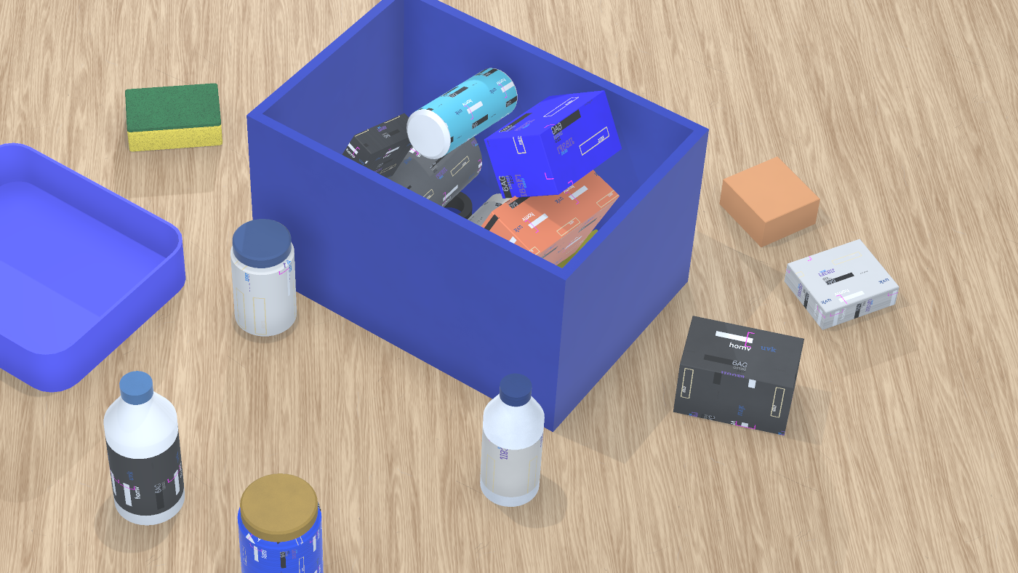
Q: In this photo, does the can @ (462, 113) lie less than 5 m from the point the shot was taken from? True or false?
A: true
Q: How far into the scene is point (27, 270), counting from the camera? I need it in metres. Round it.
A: 2.4 m
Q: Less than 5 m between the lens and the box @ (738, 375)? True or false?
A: true
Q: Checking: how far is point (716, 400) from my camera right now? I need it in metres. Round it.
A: 2.3 m
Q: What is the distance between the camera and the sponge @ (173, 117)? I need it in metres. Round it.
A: 2.5 m
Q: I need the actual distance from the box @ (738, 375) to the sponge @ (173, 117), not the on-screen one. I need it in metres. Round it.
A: 0.7 m
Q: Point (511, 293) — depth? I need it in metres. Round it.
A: 2.2 m
